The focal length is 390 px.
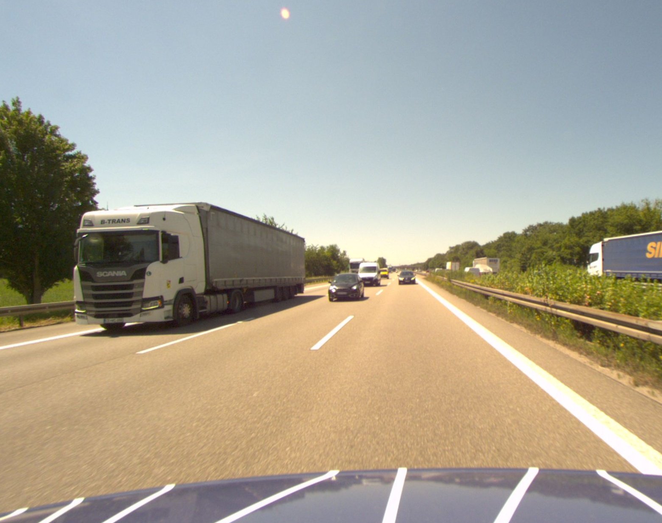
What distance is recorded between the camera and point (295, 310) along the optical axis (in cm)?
1762

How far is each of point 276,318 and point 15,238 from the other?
1361 centimetres

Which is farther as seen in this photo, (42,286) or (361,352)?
(42,286)

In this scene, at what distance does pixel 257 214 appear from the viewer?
55.2 metres

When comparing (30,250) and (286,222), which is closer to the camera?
(30,250)

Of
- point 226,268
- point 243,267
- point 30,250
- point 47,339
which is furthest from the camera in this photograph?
point 30,250

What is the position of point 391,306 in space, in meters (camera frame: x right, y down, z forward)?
(2.85, 2.06, 17.48)

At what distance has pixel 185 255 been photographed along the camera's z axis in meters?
13.3

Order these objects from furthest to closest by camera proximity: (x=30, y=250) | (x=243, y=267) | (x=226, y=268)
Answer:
1. (x=30, y=250)
2. (x=243, y=267)
3. (x=226, y=268)

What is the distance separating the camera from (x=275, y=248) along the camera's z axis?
21.5 metres

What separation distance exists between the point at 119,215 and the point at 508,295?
12.0 metres

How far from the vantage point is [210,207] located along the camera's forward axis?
14932mm

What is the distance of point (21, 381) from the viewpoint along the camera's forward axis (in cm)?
752

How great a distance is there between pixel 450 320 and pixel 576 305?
17.2ft

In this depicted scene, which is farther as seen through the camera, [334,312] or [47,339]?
[334,312]

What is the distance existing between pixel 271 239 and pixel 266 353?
12.9m

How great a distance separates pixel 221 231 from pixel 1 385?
894cm

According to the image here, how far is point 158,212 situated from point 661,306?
1352 centimetres

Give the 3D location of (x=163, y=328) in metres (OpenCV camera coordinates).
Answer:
(-5.30, 2.21, 13.87)

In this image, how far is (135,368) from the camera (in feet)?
25.8

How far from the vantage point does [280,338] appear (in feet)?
33.9

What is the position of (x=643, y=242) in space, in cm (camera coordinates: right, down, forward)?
(2015, -131, 2186)

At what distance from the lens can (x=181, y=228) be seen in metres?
13.2
